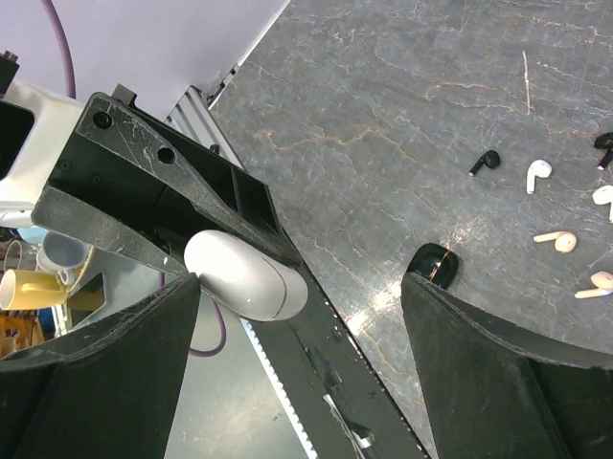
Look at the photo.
depth of the surface at 247,280
[centimetres] 14.5
camera to the surface at 566,310 distance pls
[centimetres] 32.2
Taking 70cm as the threshold, is the surface at 420,259 beyond it from the camera? nope
How far back from the lens is the surface at 131,68 (centimetres)? 61.1
How far off is the surface at 583,129 from whoever took this picture (centimetres)? 33.8
Estimate the distance between the camera and the surface at 596,218. [centimetres] 32.1
For the log: distance between the surface at 65,225 and the surface at 566,310 (centimetres)? 37.9
